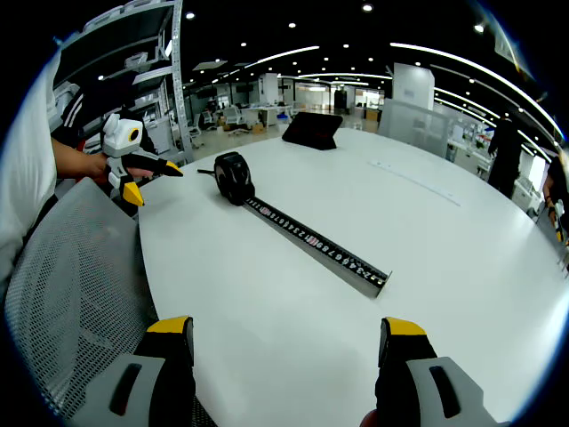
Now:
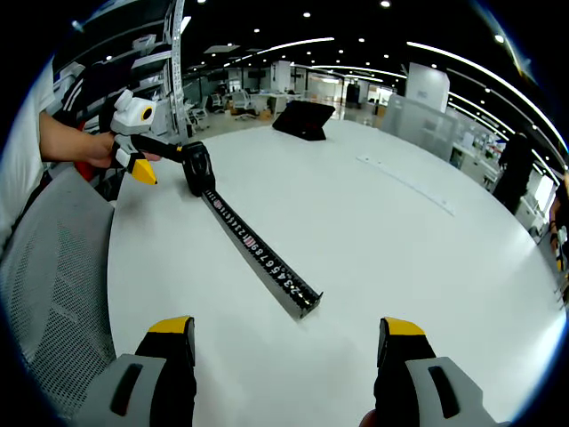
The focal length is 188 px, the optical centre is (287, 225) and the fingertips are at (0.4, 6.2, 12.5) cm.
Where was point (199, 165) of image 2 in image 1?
[242, 174]
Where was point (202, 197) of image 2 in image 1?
[244, 205]
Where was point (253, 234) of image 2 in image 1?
[315, 234]
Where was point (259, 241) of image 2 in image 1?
[322, 239]
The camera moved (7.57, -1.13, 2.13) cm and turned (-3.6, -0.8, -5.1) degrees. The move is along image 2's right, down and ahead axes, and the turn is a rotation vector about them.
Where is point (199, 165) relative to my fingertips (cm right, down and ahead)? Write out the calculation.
In image 1: (242, 174)
Lens distortion: too large to triangulate
Estimated depth ~ 27.2 cm
Right of the camera ~ -14.3 cm
Down from the camera ~ -9.8 cm
From the fingertips = (right, down, depth) - fingertips = (-14.3, -9.8, 27.2) - (0.4, 6.2, 12.5) = (-14.7, -16.0, 14.7) cm
Between the fingers? no
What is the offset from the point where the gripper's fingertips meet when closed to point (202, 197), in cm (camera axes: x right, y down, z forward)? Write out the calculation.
In image 1: (244, 205)
Lens distortion: too large to triangulate
Estimated depth ~ 28.8 cm
Right of the camera ~ -14.2 cm
Down from the camera ~ -4.8 cm
From the fingertips = (right, down, depth) - fingertips = (-14.2, -4.8, 28.8) - (0.4, 6.2, 12.5) = (-14.6, -11.0, 16.3) cm
Between the fingers? no
